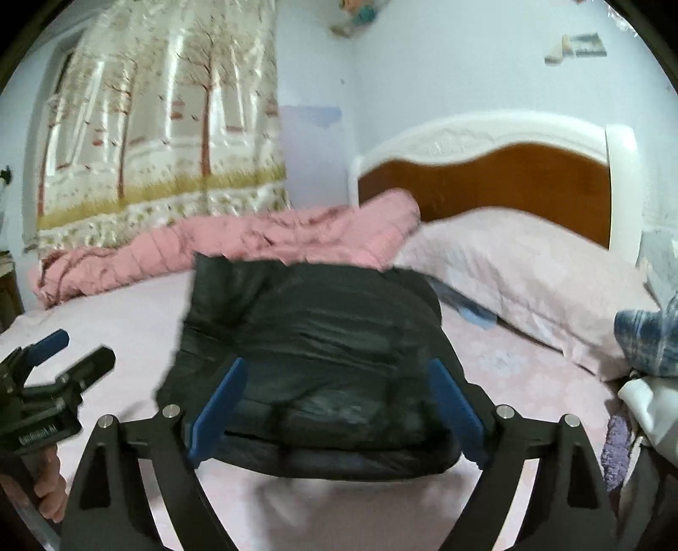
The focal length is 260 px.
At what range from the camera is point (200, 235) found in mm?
922

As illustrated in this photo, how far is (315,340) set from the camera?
196 millimetres

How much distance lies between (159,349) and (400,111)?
4.443 feet

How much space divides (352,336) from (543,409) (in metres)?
0.231

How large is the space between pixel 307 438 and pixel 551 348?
0.362 m

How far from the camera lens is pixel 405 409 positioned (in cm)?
14.9

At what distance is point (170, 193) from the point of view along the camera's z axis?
3.260ft

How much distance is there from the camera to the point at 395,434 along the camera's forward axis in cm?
14.0

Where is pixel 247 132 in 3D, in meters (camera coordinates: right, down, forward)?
(-0.474, -0.801, 1.138)

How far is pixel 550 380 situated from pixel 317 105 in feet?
5.422

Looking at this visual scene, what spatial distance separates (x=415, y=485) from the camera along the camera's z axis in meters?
0.159

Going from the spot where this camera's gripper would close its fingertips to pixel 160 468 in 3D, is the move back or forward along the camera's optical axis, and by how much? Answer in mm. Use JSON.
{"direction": "back", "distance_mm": 86}

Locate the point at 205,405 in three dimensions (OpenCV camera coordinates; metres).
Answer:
(-0.044, 0.040, 0.073)

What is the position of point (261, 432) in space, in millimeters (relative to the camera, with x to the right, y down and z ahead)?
(-52, 99, 152)

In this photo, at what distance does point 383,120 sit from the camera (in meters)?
1.187

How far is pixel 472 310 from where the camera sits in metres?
0.425

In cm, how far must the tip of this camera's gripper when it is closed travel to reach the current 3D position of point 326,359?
5.8

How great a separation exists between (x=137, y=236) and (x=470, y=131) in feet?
4.956

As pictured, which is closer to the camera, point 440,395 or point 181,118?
point 440,395

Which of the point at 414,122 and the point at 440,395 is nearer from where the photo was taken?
the point at 440,395

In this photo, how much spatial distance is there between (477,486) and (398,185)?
1235mm

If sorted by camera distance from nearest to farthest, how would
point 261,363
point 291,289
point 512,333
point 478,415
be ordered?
1. point 478,415
2. point 261,363
3. point 291,289
4. point 512,333

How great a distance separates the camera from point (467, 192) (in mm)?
810

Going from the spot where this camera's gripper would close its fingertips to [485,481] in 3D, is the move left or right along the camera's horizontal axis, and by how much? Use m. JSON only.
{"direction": "right", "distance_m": 0.035}

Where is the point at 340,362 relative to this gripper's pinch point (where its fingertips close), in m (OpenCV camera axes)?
(0.000, 0.019, 0.053)

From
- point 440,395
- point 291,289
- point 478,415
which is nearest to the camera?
point 478,415
